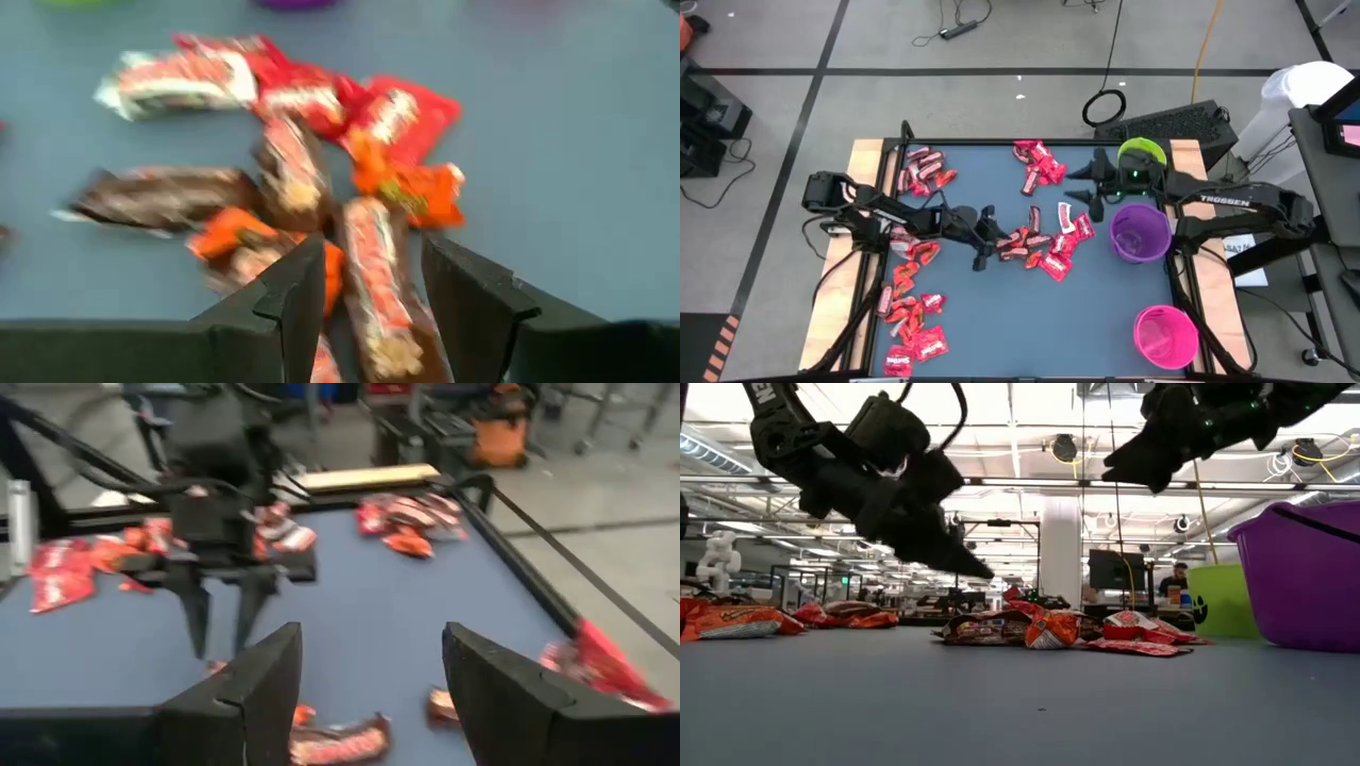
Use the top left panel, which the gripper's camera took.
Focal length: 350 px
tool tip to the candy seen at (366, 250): 3.8 centimeters
